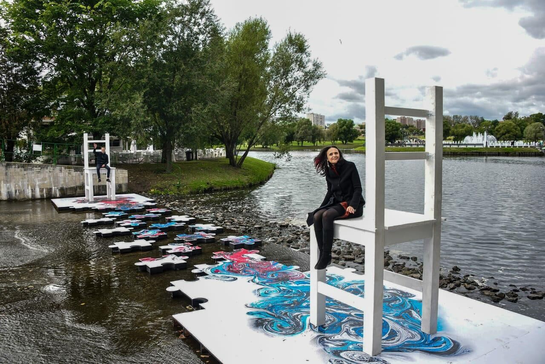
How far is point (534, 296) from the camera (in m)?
8.297
